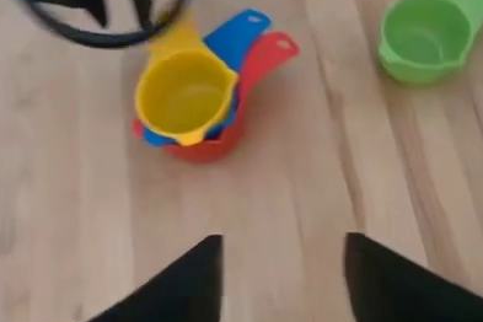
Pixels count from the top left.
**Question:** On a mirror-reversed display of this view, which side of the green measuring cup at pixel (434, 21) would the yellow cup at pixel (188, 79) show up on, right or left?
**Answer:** Right

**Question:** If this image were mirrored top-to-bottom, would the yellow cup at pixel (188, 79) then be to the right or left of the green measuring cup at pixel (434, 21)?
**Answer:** Left

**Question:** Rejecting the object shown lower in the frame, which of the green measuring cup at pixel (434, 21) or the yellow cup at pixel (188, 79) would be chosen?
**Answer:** The green measuring cup

